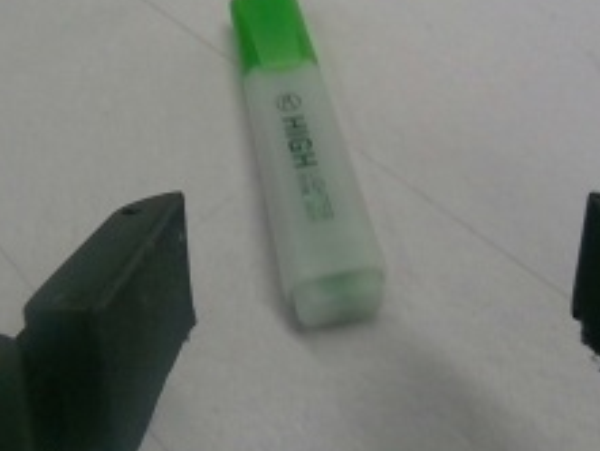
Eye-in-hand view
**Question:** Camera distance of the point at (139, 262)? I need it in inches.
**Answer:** The depth is 3.1 inches.

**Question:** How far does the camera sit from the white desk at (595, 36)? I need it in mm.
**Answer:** It's 202 millimetres away.

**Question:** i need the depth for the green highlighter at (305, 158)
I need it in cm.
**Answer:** 15.9 centimetres, roughly.

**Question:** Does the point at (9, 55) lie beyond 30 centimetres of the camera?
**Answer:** nope

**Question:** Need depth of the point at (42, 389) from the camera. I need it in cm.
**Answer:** That's 7.0 centimetres.

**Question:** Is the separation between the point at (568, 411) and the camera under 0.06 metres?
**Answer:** nope

